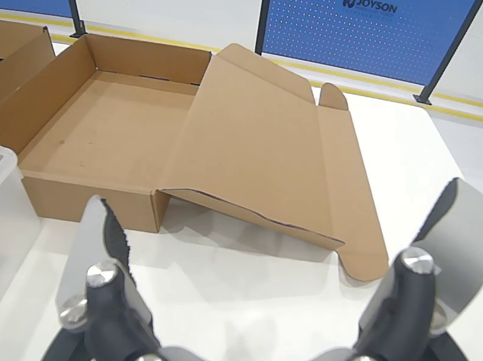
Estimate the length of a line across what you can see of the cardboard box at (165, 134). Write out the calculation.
True span ≈ 47.9 cm
Opposite edges: (3, 102), (365, 175)
Apparent span = √((365 − 3)² + (175 − 102)²) = 369 px
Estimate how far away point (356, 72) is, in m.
2.43
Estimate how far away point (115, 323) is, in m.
0.07
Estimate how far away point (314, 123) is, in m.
0.49
